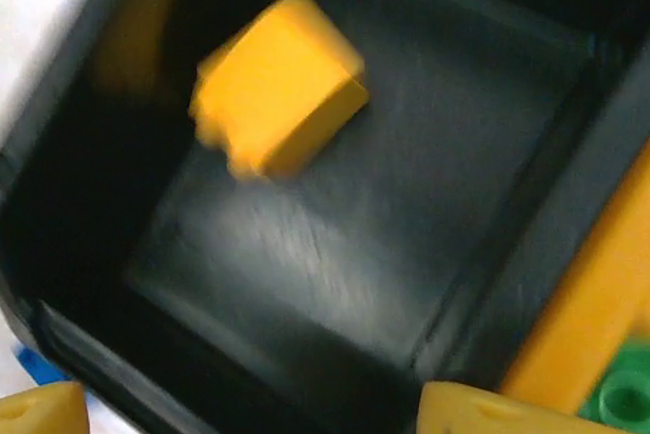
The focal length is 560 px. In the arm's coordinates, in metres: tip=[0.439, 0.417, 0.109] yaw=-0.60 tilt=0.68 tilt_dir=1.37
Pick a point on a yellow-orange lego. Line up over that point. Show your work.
Yellow-orange lego: pixel (280, 89)
Where the gripper would land: (336, 354)
Offset right in the picture ≈ -0.008 m
Offset up in the picture ≈ 0.076 m
Picture right, in the arm's axes = (cos(yaw), sin(yaw)) = (cos(-0.60), sin(-0.60)) = (0.825, -0.565)
Picture up, in the arm's axes = (-sin(yaw), cos(yaw)) = (0.565, 0.825)
Move = offset right * picture right + offset up * picture up = -0.008 * (0.825, -0.565) + 0.076 * (0.565, 0.825) = (0.036, 0.067) m
Target = tip + move = (0.439, 0.417) + (0.036, 0.067) = (0.475, 0.484) m
Length of the move = sqrt(0.036^2 + 0.067^2) = 0.076 m
Lined up before the move (within 0.02 m)? 0.076 >= 0.02, so no
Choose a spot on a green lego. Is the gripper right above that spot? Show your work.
Green lego: pixel (646, 396)
Where the gripper would land: (336, 354)
Offset right in the picture ≈ 0.079 m
Offset up in the picture ≈ -0.006 m
Picture right, in the arm's axes = (cos(yaw), sin(yaw)) = (cos(-0.60), sin(-0.60)) = (0.825, -0.565)
Picture up, in the arm's axes = (-sin(yaw), cos(yaw)) = (0.565, 0.825)
Move = offset right * picture right + offset up * picture up = 0.079 * (0.825, -0.565) + (-0.006) * (0.565, 0.825) = (0.062, -0.050) m
Target = tip + move = (0.439, 0.417) + (0.062, -0.050) = (0.501, 0.367) m
Length of the move = sqrt(0.062^2 + (-0.050)^2) = 0.080 m
Lined up (within 0.02 m)? 0.080 >= 0.02, so no
